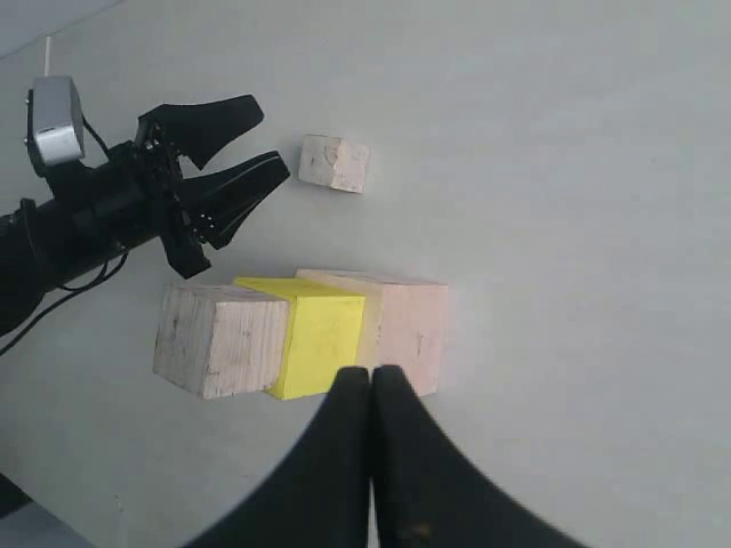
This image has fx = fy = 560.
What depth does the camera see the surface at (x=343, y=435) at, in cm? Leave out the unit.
8.8
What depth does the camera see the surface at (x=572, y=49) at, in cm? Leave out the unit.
37.8
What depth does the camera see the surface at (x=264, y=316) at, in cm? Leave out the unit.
31.8
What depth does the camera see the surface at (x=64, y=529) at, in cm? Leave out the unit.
79.4
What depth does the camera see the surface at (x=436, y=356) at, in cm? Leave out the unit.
42.3
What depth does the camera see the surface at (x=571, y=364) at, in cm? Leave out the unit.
36.6
